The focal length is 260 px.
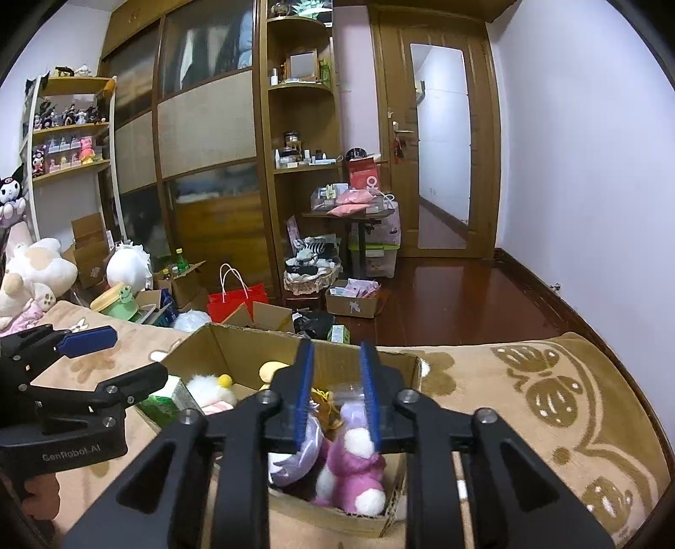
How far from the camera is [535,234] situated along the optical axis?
1.29m

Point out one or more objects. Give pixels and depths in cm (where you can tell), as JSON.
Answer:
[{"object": "red paper bag", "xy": [236, 301], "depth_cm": 86.7}, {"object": "lace-edged basket", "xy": [310, 281]}, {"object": "figurine shelf", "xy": [70, 126]}, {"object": "wooden door", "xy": [441, 148], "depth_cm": 155.6}, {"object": "green bottle", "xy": [182, 260], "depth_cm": 111.1}, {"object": "small cluttered table", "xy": [360, 217], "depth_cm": 107.5}]

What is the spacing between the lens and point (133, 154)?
3.714 ft

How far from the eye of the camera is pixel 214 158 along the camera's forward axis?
3.704 ft

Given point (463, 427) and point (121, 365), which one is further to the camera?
point (121, 365)

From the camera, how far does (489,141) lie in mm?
1443

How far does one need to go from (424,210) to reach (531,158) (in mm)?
888

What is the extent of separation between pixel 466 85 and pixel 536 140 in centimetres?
65.6

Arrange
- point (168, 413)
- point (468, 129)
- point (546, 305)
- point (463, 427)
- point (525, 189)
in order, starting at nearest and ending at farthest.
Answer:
point (463, 427)
point (168, 413)
point (546, 305)
point (525, 189)
point (468, 129)

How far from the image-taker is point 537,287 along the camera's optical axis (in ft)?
4.18

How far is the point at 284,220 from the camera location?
130.6cm

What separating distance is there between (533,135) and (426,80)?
820 mm

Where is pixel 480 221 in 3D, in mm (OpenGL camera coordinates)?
(1081, 447, -1715)

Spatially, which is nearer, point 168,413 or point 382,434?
point 382,434

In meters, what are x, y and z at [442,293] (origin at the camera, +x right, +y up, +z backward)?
(0.626, -0.074, -1.450)

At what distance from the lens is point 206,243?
4.658 ft

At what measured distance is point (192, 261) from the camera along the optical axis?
146.8 cm

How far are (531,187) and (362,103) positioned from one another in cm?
124.4
